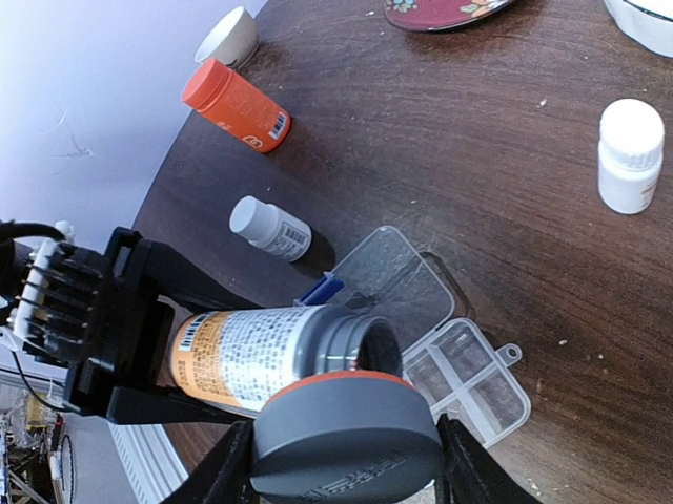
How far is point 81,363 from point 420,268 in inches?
7.81

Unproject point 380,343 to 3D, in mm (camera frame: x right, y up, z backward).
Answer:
(14, -35, -128)

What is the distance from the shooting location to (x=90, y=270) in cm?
8.7

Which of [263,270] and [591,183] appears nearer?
[591,183]

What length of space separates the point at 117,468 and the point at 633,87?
0.688 meters

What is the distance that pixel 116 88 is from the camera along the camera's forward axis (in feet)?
1.716

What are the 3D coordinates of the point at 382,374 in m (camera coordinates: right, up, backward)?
(0.010, -0.031, -0.083)

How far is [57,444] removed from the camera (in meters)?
0.583

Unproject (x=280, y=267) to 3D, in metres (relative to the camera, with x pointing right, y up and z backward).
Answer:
(-0.051, -0.015, -0.292)

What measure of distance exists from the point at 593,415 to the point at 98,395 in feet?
0.800

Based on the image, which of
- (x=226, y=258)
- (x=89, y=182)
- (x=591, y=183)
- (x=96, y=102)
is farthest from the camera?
(x=89, y=182)

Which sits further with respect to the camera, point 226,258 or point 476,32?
point 226,258

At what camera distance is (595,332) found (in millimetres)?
142

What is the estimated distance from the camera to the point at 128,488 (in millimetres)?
340

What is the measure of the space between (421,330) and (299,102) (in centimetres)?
27.8

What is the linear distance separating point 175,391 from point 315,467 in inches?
4.64

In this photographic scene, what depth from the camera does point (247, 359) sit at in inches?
5.00

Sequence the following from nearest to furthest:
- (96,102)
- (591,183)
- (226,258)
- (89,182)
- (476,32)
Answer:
(591,183)
(476,32)
(226,258)
(96,102)
(89,182)

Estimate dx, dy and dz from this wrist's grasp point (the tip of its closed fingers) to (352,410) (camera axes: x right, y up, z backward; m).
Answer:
(0.001, 0.020, 0.020)

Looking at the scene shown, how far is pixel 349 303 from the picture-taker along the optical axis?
9.38 inches

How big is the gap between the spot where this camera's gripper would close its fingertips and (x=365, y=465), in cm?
1.9

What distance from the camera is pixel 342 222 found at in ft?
0.877

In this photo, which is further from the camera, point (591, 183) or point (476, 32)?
point (476, 32)

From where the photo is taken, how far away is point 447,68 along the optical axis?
254 millimetres

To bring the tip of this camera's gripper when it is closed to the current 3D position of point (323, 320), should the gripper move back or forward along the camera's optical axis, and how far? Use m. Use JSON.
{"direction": "forward", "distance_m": 0.034}

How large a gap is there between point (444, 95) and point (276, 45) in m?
0.336

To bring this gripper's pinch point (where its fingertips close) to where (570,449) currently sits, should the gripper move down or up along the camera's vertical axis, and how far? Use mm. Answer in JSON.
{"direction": "down", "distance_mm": 43}
